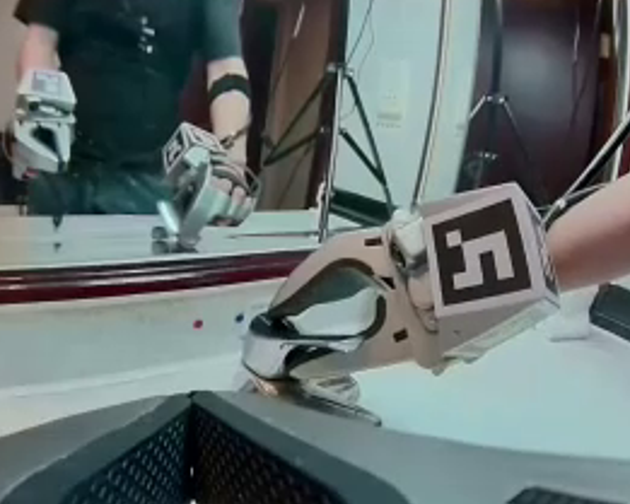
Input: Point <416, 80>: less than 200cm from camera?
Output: Yes.
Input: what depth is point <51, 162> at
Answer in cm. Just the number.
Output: 44.3
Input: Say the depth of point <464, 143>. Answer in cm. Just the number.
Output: 94.0
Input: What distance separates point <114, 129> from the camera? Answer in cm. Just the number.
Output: 75.2
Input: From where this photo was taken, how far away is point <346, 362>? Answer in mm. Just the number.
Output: 272
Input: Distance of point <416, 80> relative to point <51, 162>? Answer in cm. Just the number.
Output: 93.4
